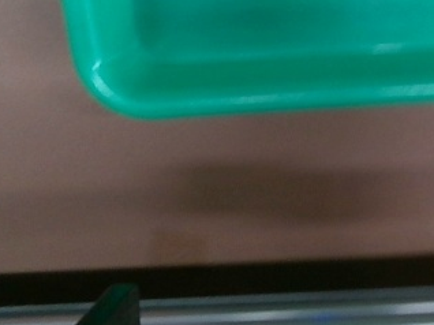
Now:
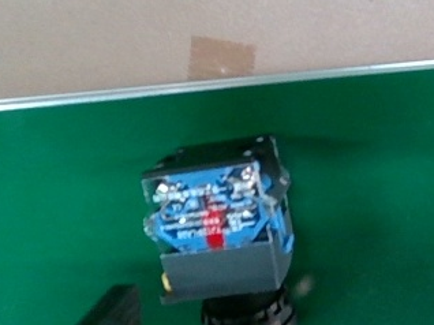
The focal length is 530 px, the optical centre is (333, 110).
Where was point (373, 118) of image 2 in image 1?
out of view
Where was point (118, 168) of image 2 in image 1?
out of view
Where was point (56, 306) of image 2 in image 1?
out of view
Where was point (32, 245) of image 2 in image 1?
out of view
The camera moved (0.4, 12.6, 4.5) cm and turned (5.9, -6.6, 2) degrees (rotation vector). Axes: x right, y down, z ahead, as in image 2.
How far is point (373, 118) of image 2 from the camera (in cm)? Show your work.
Match in image 1: out of view, so can't triangulate
Estimated depth ≈ 16.4 cm
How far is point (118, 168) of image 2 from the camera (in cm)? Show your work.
Match in image 1: out of view, so can't triangulate
Estimated depth ≈ 17.3 cm
